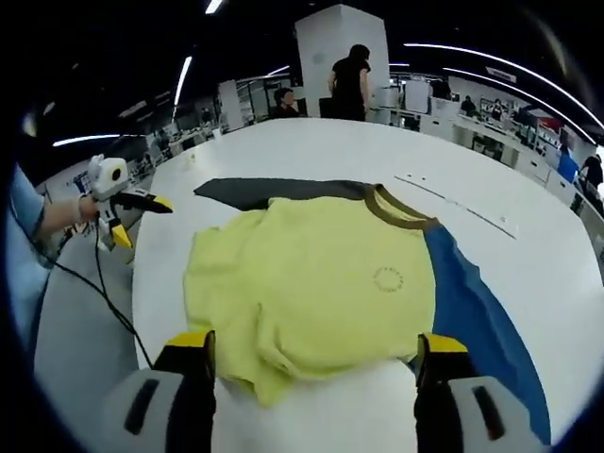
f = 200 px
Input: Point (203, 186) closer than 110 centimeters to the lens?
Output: yep
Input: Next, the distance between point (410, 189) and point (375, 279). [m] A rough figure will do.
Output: 0.24 meters
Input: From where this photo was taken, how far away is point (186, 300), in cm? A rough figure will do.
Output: 19 centimeters
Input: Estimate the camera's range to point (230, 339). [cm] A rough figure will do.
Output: 15 centimeters
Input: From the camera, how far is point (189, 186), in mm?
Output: 514 millimeters
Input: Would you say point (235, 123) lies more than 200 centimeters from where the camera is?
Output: yep
